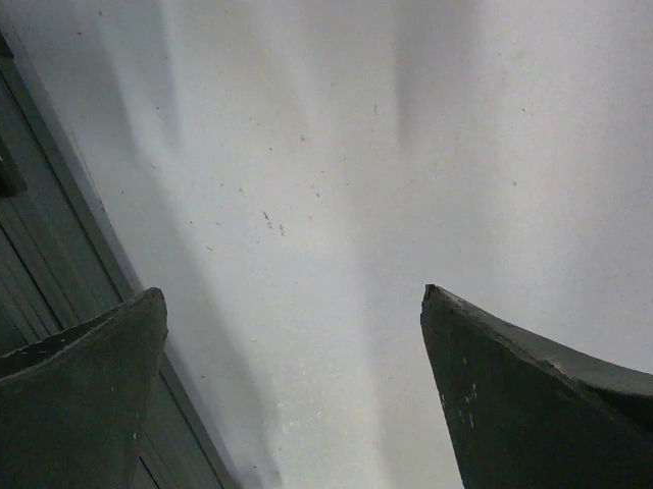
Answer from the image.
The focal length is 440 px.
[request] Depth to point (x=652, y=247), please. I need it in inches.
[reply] ~8.1 in
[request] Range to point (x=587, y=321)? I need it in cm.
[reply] ~21.7 cm
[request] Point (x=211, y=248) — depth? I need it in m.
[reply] ~0.191 m
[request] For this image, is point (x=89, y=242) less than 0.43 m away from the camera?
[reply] Yes
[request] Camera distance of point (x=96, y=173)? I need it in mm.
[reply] ~177 mm
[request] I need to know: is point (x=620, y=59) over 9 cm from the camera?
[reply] Yes
